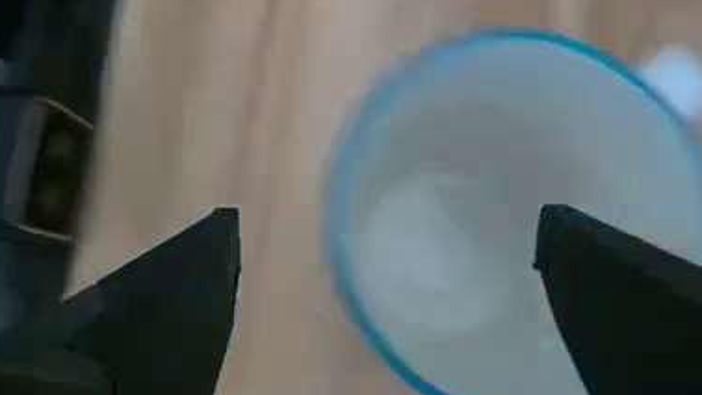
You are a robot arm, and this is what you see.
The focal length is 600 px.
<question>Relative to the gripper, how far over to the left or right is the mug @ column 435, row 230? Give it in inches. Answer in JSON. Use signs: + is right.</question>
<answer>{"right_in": 1.1}</answer>
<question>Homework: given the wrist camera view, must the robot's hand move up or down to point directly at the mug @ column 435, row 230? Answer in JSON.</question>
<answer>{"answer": "down"}</answer>
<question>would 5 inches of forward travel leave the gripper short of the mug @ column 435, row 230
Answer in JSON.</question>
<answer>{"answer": false}</answer>
